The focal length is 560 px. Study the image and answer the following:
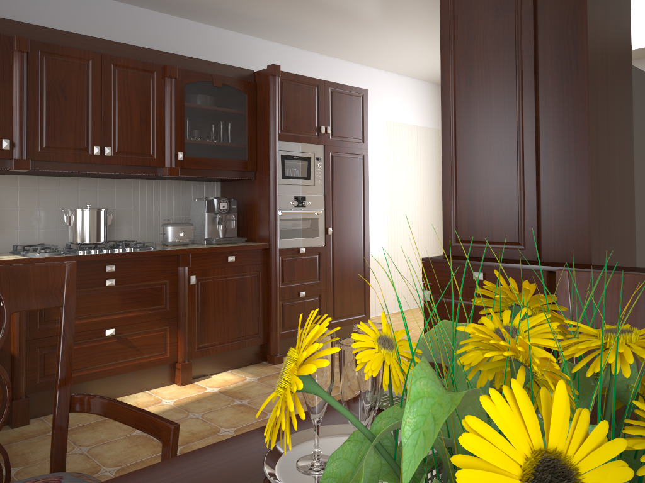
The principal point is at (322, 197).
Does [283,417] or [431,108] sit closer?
[283,417]

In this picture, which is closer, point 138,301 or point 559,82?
point 559,82

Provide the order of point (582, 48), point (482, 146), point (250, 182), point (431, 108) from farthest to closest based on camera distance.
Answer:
point (431, 108)
point (250, 182)
point (482, 146)
point (582, 48)

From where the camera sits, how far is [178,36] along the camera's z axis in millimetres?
4027

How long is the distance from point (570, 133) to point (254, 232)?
7.32 feet

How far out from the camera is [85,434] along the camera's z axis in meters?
2.59

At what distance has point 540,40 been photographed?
2.53m

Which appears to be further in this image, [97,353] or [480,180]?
[97,353]

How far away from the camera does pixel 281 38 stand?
4.54 metres

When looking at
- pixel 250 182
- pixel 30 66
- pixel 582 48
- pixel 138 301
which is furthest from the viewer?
pixel 250 182

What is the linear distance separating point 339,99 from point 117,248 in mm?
2060

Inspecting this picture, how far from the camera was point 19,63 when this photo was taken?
9.34 feet

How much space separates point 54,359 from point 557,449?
3.09m

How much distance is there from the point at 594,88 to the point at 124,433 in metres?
2.64

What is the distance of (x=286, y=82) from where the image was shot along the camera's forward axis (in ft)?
13.0

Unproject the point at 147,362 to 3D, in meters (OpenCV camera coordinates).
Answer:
(-1.01, 0.95, 3.19)

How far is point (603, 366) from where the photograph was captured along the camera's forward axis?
0.28 meters

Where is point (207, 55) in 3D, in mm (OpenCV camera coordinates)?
(-866, -1067, 4195)

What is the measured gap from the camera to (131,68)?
3.30m

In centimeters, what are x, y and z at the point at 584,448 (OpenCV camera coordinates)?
(11, 10, 23)

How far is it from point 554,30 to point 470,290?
1.23m

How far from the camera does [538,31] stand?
253 cm

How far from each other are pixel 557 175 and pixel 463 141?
19.5 inches
